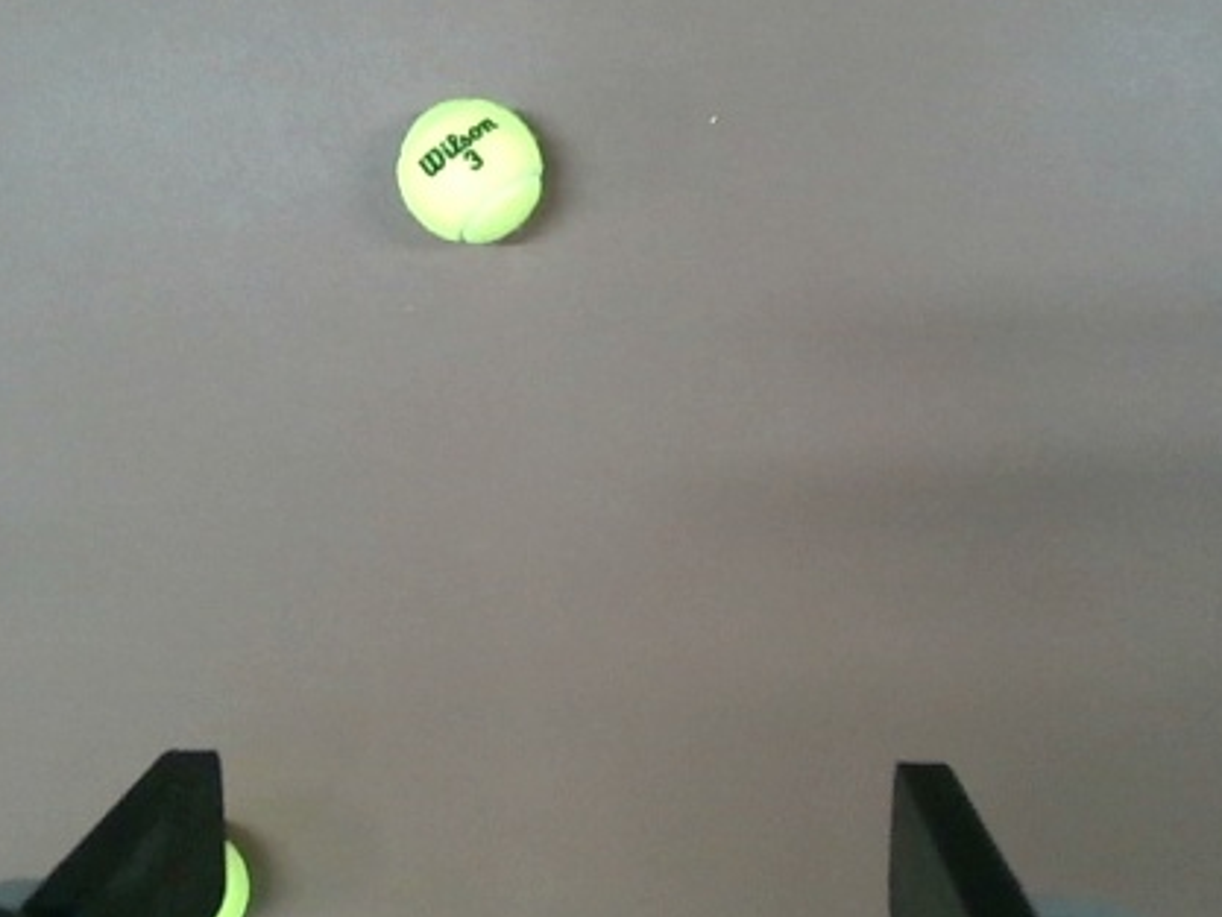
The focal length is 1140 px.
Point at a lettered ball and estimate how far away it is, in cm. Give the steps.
Location: (470, 168)
Endpoints: (403, 137), (537, 204)
Size in pixels = sqrt((537 - 403)**2 + (204 - 137)**2) = 150 px
True size ~ 6.9 cm
Distance from the camera = focal length * true size / size in pixels = 1140 * 6.9 / 150 = 52.4 cm
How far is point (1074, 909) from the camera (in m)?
0.646
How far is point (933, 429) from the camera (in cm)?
60.2
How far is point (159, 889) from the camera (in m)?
0.131
